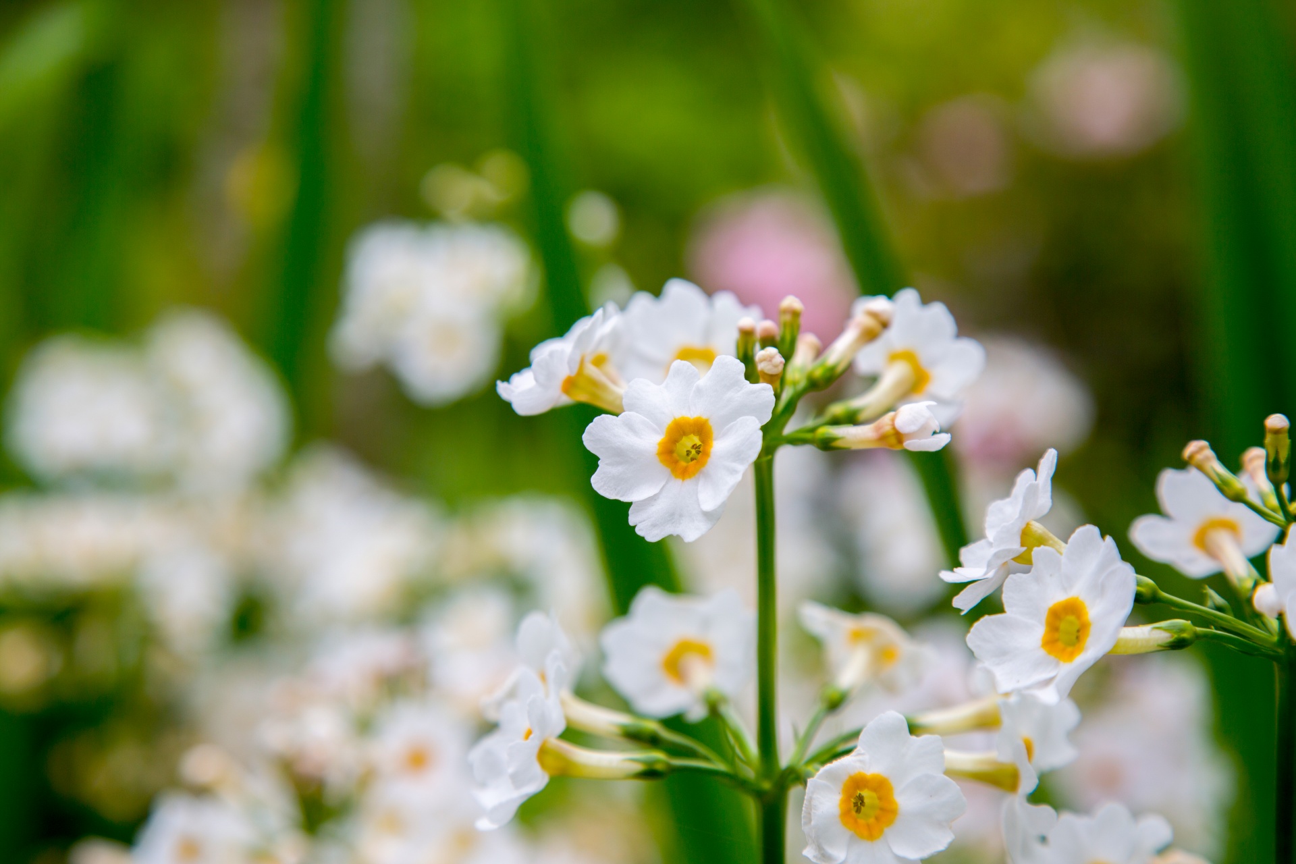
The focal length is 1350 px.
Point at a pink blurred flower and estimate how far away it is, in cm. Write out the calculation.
Pixel: (775, 256)
Edges: (701, 218), (853, 298)
Apparent size = sqrt((853 - 701)^2 + (298 - 218)^2) = 172 px
Real size: about 4.5 cm
Depth = focal length * real size / apparent size = 1350 * 4.5 / 172 = 35.3 cm
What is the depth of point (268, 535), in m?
0.178
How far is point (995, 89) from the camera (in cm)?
39.3
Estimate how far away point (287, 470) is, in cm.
19.4
